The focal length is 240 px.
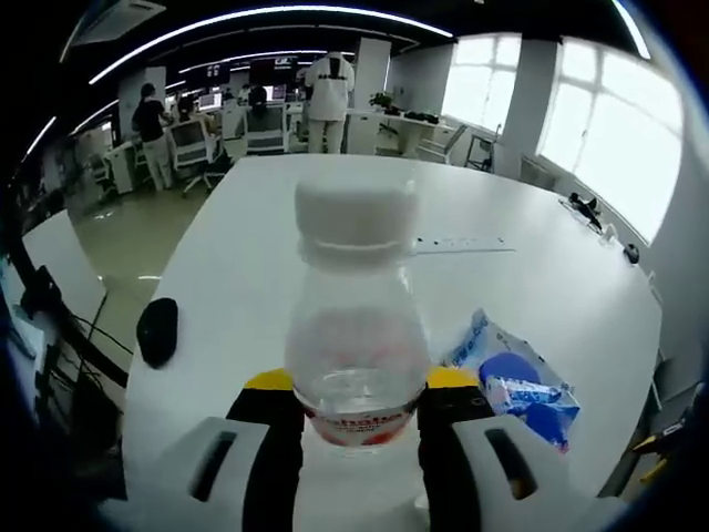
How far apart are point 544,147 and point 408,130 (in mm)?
2155

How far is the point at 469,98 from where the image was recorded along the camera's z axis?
2.87 m

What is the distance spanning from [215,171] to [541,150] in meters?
3.83

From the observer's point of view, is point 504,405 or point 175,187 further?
point 175,187

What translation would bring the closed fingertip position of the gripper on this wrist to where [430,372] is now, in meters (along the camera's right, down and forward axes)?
(0.033, -0.002, -0.031)

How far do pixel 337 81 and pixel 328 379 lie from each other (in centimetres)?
260.6

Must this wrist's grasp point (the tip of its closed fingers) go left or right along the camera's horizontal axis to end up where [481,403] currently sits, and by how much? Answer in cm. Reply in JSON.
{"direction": "right", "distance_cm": 4.7}

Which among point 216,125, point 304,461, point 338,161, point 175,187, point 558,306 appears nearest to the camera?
point 304,461

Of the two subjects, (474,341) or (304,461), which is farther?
(474,341)

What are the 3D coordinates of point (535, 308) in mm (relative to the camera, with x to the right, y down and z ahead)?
(320, 81, 337)

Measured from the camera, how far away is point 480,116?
277.6cm

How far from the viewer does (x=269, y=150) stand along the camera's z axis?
6.890ft

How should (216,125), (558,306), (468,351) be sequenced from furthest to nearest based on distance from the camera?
(216,125)
(558,306)
(468,351)

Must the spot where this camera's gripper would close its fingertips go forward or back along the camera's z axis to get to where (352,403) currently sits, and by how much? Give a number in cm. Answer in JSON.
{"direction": "back", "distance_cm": 5.5}

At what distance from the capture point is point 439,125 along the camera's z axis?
2.81 m

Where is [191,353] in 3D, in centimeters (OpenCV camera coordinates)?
(-20.9, 10.8, 21.4)

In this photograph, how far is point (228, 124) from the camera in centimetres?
328.6

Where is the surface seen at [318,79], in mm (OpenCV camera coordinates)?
(-437, -1871, 1785)

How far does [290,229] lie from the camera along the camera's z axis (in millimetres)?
421

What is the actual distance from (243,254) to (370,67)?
589.9 centimetres

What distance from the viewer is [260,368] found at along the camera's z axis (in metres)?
0.22

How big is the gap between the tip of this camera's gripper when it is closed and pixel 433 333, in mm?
194

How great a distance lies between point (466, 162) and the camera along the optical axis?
2813 mm

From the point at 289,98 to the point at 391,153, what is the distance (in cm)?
198.6

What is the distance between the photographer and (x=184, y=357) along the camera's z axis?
20.7 centimetres

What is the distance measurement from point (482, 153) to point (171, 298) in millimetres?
3447

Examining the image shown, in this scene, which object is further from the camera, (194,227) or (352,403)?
(194,227)
